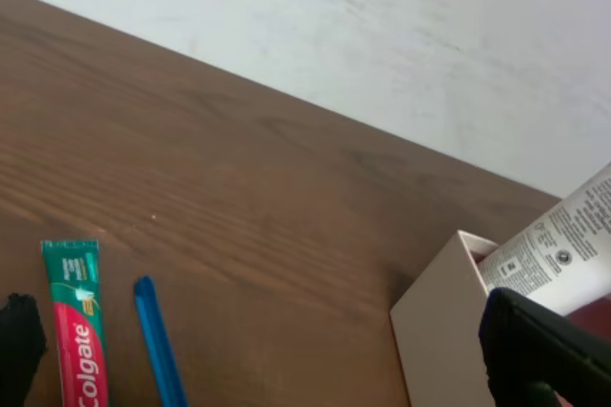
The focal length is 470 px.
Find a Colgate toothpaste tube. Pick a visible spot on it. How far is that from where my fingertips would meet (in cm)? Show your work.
Where the fingertips would meet: pixel (246, 315), depth ~ 9.5 cm
Colgate toothpaste tube: pixel (70, 256), depth ~ 28.3 cm
Forward = object depth - fingertip depth = 28.3 - 9.5 = 18.8 cm
Right of the fingertips ~ -10.9 cm
Down from the fingertips ~ 3.0 cm
Distance = sqrt(forward**2 + right**2 + down**2) = sqrt(18.8**2 + (-10.9)**2 + 3.0**2) = 21.9 cm
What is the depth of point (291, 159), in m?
0.497
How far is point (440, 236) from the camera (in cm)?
48.1
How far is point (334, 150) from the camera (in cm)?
54.9
